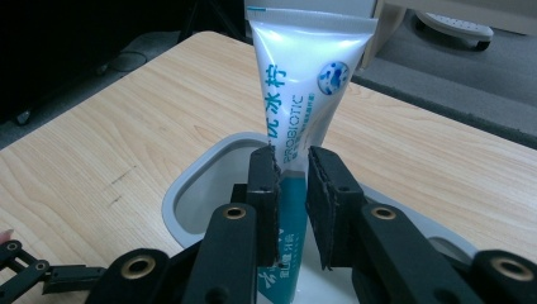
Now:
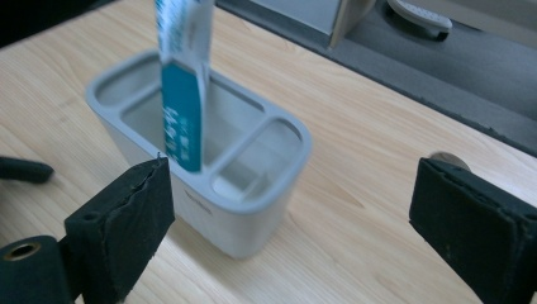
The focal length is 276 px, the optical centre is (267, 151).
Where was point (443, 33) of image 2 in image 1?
[484, 42]
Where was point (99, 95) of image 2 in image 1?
[176, 207]
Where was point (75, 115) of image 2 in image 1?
[129, 193]
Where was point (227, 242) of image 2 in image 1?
out of view
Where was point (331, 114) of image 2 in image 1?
[422, 171]
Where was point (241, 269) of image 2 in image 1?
out of view
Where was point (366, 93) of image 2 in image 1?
[457, 139]
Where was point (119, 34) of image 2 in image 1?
[167, 91]
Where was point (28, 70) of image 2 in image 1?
[78, 140]
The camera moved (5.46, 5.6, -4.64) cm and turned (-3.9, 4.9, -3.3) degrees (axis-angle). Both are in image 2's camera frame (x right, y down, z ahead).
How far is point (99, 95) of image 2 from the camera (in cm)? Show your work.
In image 1: (176, 207)
Lens distortion: small
Without the rotation = (176, 207) rotated by (3.9, -4.9, 3.3) degrees = (148, 183)
Shift in y = 183 − 95 = 88 px
Pixels from centre = 183 − 151 = 32 px
Depth = (focal length × move down − pixels from centre × move ahead) ÷ shift = (276 × 5.6 − 32 × (-4.64)) ÷ 88 = (1545.6 − (-148.48)) ÷ 88 = 1694.08 ÷ 88 = 19.3 cm
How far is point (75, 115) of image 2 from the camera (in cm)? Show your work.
In image 1: (129, 193)
Lens distortion: small
Without the rotation = (129, 193) rotated by (3.9, -4.9, 3.3) degrees = (97, 167)
Shift in y = 167 − 115 = 52 px
Pixels from centre = 167 − 151 = 16 px
Depth = (focal length × move down − pixels from centre × move ahead) ÷ shift = (276 × 5.6 − 16 × (-4.64)) ÷ 52 = (1545.6 − (-74.24)) ÷ 52 = 1619.84 ÷ 52 = 31.2 cm
